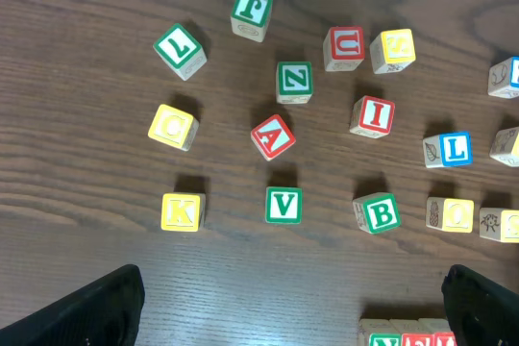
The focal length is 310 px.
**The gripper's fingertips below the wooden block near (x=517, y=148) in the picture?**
yes

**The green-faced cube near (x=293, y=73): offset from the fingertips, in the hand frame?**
0.003 meters right, 0.030 meters up and 0.213 meters forward

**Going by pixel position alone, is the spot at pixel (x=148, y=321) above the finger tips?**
no

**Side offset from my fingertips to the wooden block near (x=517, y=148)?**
0.216 meters right

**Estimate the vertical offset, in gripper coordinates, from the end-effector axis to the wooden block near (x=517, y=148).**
0.036 meters down

